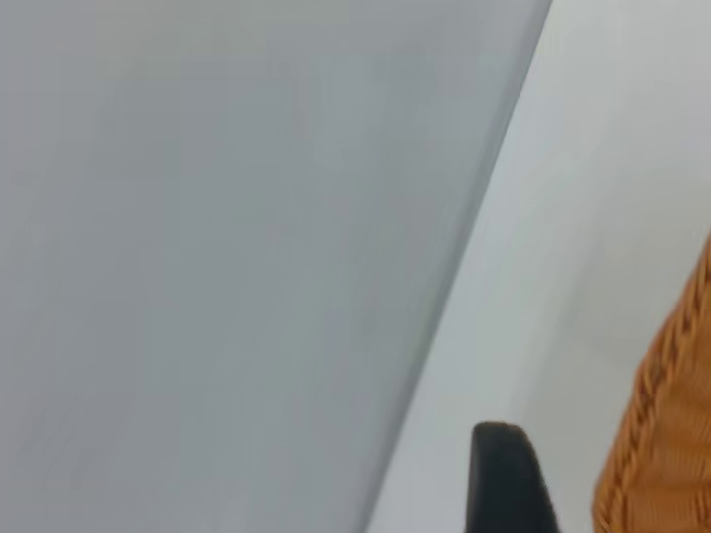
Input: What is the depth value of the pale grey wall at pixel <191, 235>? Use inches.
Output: 19.9 in
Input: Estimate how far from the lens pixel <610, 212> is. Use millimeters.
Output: 580 mm
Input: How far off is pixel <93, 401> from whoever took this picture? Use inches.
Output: 19.6 in
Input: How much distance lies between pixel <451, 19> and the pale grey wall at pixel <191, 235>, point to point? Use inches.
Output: 9.7 in
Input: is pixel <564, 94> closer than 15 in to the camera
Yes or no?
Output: no
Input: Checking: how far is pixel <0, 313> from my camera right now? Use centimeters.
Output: 44.5 cm
